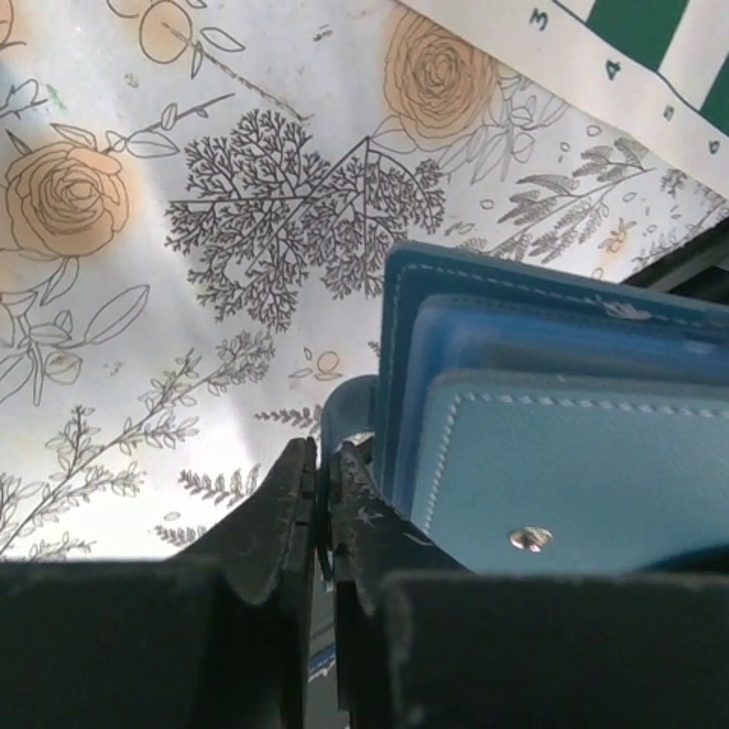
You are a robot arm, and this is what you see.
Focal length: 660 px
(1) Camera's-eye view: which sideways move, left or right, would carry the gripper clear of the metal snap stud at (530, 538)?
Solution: left
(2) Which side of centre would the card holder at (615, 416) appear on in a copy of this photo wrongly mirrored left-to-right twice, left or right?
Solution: right
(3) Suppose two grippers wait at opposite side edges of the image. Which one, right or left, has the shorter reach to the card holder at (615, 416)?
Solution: right
